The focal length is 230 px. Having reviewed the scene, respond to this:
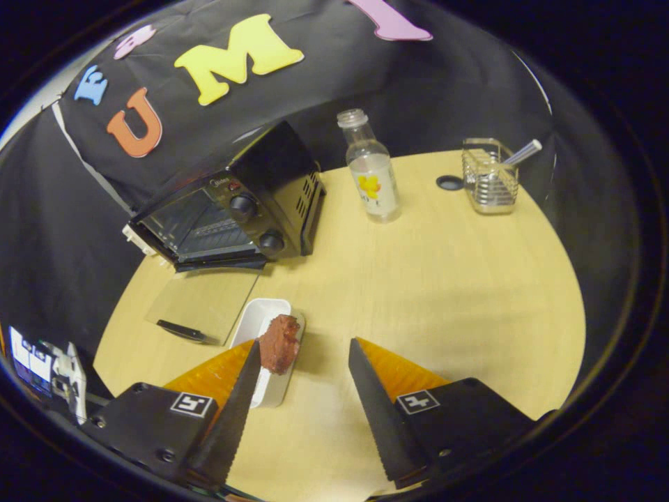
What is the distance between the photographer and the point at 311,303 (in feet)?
0.984

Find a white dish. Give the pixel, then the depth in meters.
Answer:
(260,324), 0.275 meters

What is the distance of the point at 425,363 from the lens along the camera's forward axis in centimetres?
19.8

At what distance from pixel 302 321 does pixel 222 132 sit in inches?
24.91

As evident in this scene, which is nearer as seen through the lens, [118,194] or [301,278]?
[301,278]

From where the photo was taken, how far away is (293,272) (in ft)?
1.158

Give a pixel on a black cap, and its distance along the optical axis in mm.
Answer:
(449, 183), 389 mm

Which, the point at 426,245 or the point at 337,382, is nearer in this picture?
the point at 337,382

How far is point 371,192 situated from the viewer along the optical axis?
12.55 inches

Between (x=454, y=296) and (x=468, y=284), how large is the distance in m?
0.028

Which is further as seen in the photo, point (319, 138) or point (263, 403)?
point (319, 138)

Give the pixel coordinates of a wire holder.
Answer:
[490,178]

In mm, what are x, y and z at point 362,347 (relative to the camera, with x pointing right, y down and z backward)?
(20, 67, -127)

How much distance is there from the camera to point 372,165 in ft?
0.947

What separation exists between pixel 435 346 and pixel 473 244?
17.3cm

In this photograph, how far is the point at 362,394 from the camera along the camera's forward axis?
104 millimetres

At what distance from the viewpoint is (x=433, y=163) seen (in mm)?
462

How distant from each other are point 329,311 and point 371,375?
18.8 cm

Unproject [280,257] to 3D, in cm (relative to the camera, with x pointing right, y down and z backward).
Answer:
(-8.5, 1.2, -34.7)

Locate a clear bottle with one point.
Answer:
(371,178)

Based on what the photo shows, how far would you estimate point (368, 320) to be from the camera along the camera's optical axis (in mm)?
258
